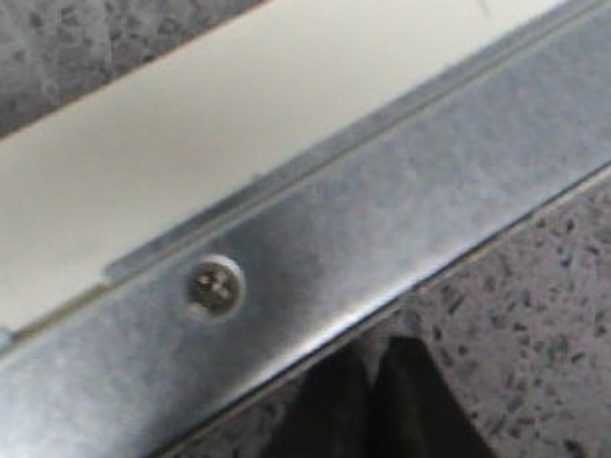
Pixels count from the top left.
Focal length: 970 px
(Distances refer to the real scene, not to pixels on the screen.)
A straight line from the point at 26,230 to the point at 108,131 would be 0.6in long.
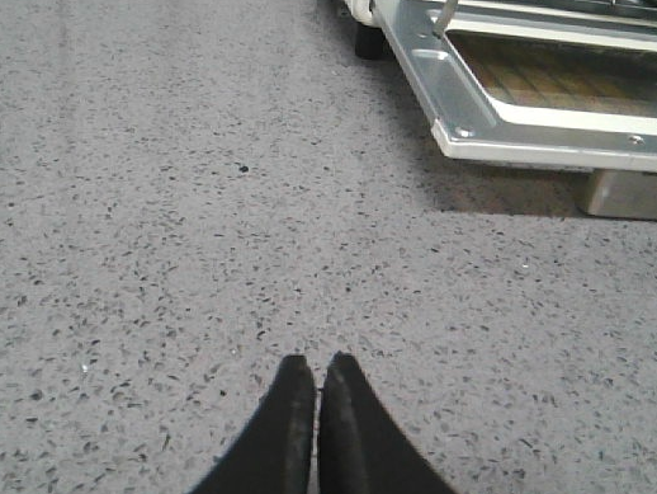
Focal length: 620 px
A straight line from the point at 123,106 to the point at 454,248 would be 6.5in long.
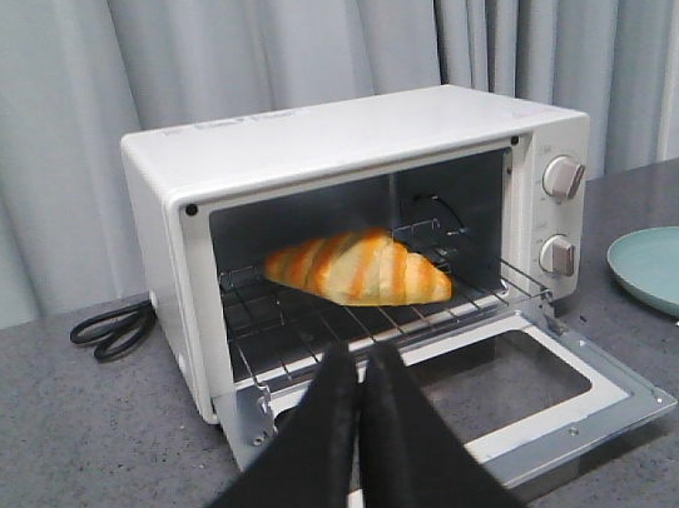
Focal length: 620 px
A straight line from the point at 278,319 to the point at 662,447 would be 12.3in long.
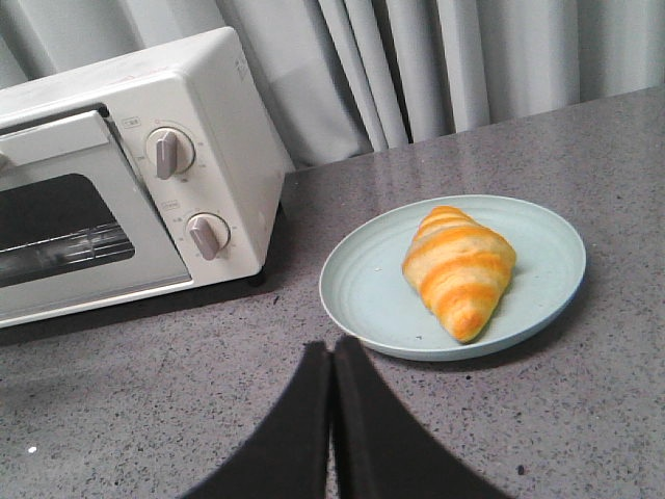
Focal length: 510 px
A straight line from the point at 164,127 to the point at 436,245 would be 8.6in long.
